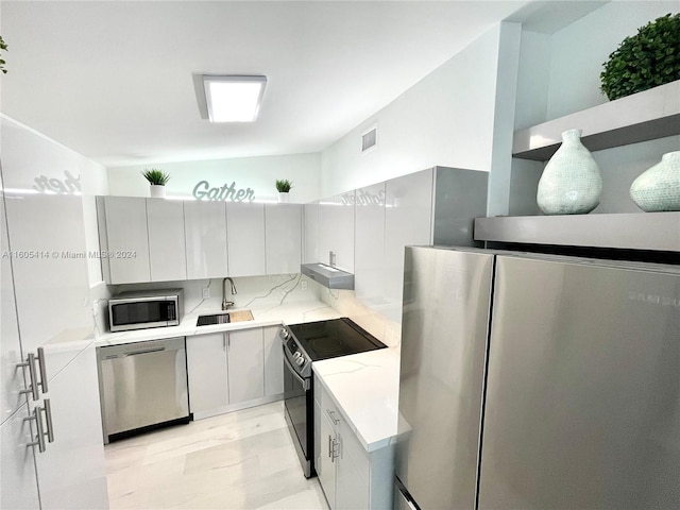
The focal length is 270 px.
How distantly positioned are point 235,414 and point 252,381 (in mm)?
344

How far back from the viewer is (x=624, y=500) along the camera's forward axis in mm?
489

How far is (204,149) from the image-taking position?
2.62 meters

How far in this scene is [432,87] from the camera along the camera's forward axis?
1.61 metres

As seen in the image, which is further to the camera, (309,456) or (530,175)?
(309,456)

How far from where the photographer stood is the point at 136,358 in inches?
92.3

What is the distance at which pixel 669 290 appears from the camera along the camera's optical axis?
1.41ft

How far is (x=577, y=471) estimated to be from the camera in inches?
21.8

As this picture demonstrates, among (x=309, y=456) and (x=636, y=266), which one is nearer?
(x=636, y=266)

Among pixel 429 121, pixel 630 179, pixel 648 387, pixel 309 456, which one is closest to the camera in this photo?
pixel 648 387

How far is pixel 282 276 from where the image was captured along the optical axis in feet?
11.3

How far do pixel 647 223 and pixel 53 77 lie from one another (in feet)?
7.12

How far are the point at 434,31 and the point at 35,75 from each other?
173 centimetres

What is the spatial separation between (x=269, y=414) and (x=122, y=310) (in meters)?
1.67

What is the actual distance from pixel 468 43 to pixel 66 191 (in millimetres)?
2016

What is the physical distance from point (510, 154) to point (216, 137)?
2.15 m

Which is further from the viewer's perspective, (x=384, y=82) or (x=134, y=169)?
(x=134, y=169)

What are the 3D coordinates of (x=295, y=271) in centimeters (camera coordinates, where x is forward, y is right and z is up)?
(317, -51, -19)

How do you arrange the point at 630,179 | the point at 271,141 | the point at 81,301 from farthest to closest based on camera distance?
the point at 271,141 → the point at 81,301 → the point at 630,179

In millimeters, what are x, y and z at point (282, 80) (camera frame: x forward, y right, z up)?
(1500, -316, 954)

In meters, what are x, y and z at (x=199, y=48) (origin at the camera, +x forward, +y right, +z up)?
(1.16, -0.59, 0.87)

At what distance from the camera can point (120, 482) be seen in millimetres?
1998

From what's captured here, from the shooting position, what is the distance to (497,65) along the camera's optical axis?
4.03 feet
